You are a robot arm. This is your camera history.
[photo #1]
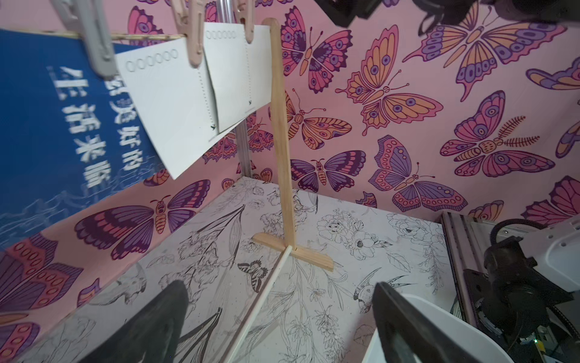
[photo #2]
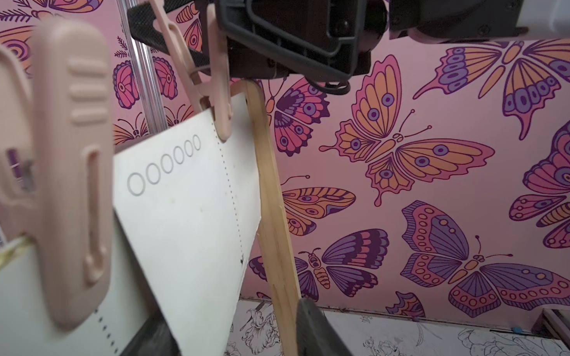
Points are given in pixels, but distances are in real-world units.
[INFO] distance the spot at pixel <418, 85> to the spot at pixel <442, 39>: 30.9 cm.
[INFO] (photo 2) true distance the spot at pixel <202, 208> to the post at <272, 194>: 10.7 cm.
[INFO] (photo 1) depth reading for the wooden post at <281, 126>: 36.2 cm.
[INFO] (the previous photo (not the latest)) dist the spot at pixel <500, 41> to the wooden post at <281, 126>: 49.5 cm.
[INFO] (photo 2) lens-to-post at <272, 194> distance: 21.2 cm.
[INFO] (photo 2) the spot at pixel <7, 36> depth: 31.5 cm.
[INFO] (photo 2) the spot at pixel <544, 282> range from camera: 55.2 cm.
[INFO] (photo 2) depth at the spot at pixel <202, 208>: 10.7 cm.
